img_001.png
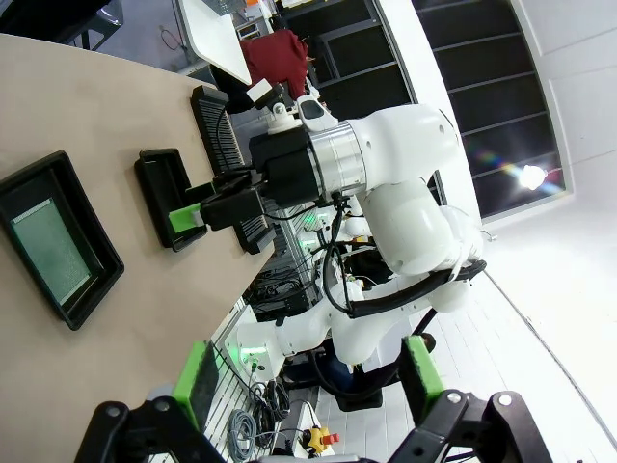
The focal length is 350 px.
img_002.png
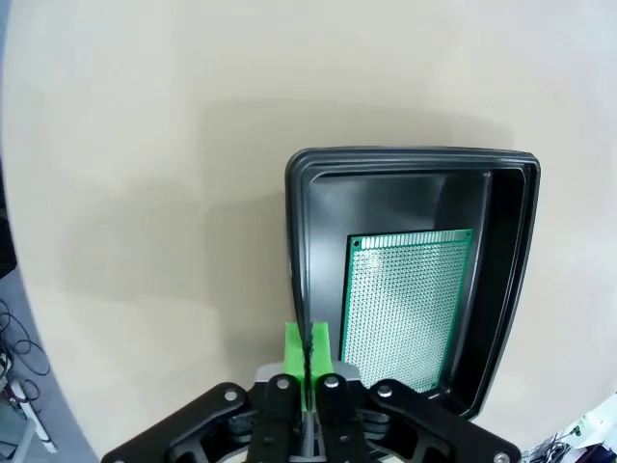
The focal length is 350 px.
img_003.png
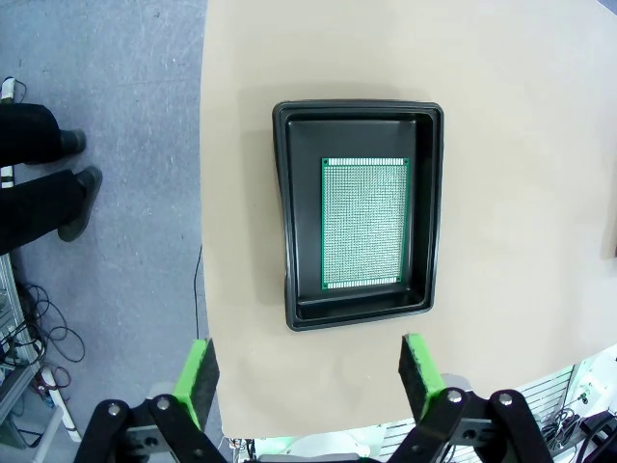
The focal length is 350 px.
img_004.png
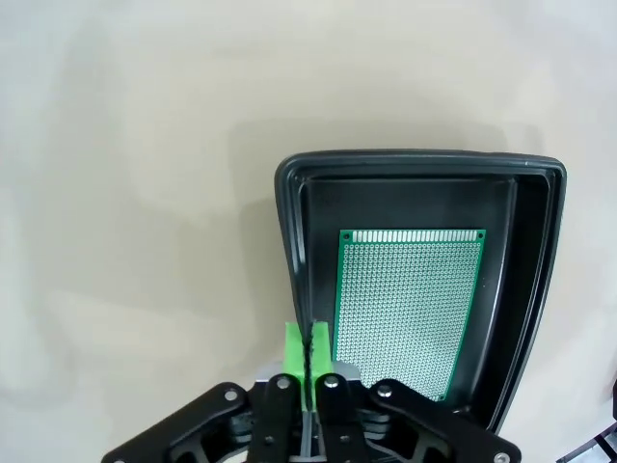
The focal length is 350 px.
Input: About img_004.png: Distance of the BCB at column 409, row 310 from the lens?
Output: ~0.5 feet
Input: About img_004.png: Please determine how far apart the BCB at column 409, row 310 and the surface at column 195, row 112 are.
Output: ~0.5 feet
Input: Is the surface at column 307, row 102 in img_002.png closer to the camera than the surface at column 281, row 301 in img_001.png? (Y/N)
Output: Y
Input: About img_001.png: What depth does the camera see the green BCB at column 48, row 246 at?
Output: ~1.1 feet
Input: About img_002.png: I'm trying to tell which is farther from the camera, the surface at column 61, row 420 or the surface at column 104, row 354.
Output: The surface at column 61, row 420
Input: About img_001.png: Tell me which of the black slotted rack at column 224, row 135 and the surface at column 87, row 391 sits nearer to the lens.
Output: The surface at column 87, row 391
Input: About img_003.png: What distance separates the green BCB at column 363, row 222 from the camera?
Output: ~1.0 feet
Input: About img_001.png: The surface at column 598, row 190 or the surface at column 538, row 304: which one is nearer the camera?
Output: The surface at column 538, row 304
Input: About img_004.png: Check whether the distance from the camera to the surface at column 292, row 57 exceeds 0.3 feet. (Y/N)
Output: Y
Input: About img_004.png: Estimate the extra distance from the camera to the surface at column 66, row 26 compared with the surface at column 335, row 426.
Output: ~0.1 feet
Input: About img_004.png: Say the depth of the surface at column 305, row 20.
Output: ~0.4 feet
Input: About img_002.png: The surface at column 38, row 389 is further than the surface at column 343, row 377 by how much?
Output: ~3.2 feet
